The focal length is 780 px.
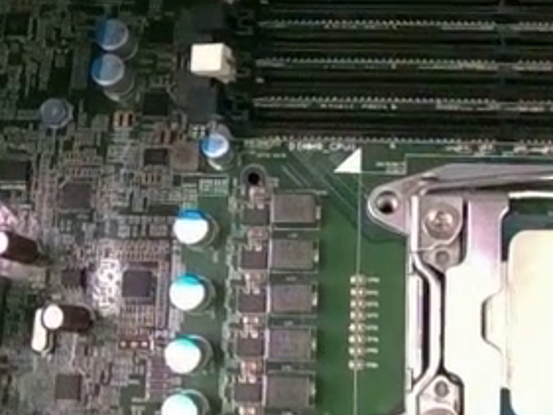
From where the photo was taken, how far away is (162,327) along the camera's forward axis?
7.33 inches

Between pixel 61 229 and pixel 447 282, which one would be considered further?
pixel 61 229

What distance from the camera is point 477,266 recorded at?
172mm

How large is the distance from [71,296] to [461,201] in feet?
0.31

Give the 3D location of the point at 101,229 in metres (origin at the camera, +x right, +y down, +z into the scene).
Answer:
(-0.041, 0.005, 0.193)

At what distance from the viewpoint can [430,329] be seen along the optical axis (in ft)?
0.57

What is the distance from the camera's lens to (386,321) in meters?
0.18

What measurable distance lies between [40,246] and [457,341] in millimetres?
101

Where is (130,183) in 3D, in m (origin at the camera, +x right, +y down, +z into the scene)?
(-0.034, -0.006, 0.194)

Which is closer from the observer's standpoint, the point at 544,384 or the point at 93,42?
the point at 544,384

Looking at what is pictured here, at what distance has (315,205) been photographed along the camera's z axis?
0.604 ft

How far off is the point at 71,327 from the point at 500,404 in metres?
0.10

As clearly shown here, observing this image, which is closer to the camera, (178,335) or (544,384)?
(544,384)

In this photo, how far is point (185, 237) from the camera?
18.1cm

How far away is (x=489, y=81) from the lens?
18.2cm

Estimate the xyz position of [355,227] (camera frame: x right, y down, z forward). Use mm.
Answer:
(19, 5, 184)

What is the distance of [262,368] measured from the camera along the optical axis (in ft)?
0.59

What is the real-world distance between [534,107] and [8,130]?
12.8 cm

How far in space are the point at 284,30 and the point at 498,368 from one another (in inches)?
3.72

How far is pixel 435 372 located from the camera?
17.2 centimetres

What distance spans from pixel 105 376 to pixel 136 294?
2.0cm
